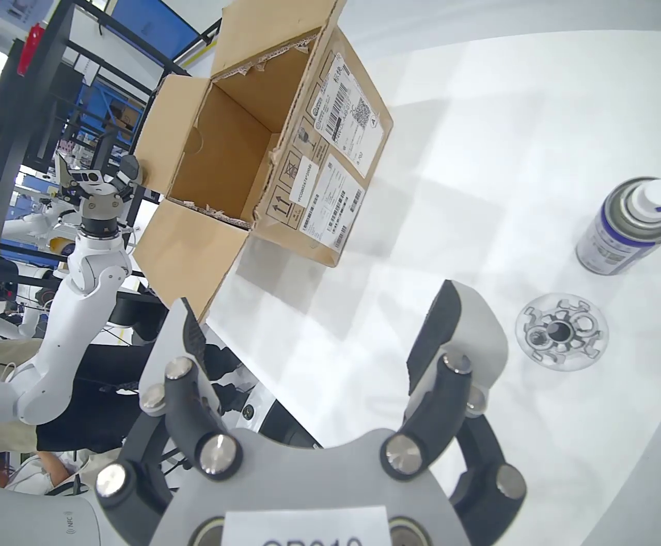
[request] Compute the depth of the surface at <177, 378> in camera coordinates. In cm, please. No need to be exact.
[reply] The depth is 8 centimetres.
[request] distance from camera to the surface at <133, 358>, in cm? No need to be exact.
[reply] Close to 89 centimetres.
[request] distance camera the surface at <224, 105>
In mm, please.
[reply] Somewhere near 464 millimetres.
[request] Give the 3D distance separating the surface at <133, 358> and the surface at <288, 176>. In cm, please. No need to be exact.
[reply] I get 98 centimetres.
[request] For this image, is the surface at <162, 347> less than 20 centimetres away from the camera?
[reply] Yep.
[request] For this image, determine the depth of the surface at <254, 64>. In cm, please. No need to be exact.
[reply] It's 34 centimetres away.
